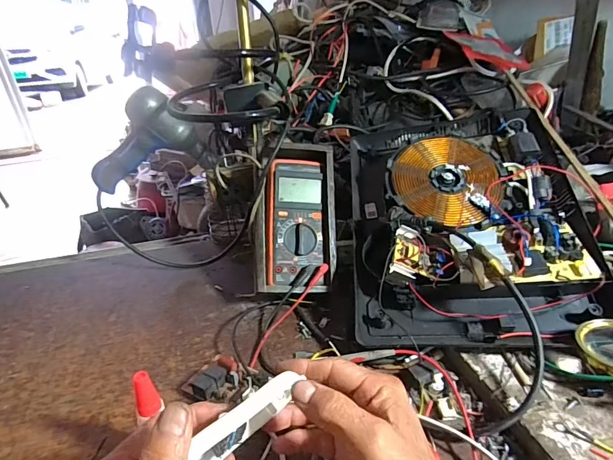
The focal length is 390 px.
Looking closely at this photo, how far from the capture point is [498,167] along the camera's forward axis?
542 millimetres

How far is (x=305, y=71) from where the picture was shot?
0.826 meters

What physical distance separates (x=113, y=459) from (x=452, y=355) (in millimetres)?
338

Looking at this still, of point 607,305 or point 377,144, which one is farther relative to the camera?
point 377,144

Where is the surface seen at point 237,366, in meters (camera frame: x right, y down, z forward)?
(-0.075, 0.148, 0.426)

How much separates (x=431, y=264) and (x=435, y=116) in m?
0.459

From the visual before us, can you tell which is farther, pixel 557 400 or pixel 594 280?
pixel 594 280

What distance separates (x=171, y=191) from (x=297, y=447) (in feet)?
6.355

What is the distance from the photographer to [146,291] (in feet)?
1.847

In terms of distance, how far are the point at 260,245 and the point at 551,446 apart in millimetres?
358

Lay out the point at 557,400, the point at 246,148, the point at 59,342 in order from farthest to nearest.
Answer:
the point at 246,148
the point at 59,342
the point at 557,400

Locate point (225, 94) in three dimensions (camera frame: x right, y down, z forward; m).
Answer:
(-0.116, -0.195, 0.567)

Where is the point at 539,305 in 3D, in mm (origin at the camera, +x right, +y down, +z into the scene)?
(268, 87, 445)

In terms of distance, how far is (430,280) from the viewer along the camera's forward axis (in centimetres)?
44.2

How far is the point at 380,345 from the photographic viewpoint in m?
0.420

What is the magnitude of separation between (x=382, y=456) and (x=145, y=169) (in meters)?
2.566

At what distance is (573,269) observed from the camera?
1.392 ft

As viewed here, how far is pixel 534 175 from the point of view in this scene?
0.516 m

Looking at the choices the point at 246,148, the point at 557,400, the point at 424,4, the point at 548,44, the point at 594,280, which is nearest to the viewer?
the point at 557,400

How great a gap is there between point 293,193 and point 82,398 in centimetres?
33.6

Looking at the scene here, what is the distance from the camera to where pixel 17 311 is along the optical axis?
0.523 meters

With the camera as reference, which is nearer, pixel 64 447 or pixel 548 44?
pixel 64 447

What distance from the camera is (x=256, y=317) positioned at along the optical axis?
20.04 inches
